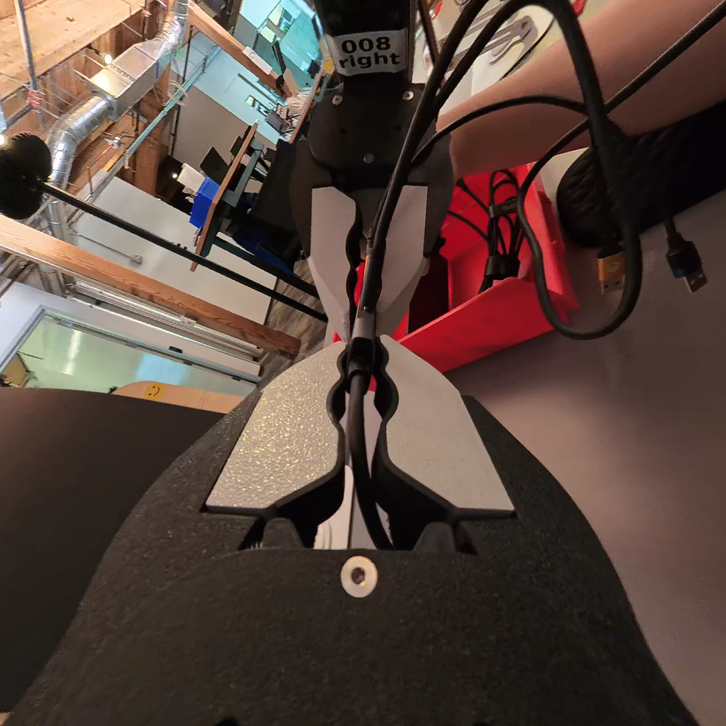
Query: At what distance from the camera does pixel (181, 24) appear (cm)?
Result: 432.6 centimetres
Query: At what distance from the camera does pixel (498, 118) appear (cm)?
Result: 23.3 centimetres
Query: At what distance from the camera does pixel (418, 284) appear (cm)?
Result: 39.5 centimetres
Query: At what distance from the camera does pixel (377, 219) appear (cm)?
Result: 14.2 centimetres
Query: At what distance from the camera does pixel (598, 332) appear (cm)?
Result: 18.5 centimetres
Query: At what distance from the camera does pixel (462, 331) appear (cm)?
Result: 29.4 centimetres
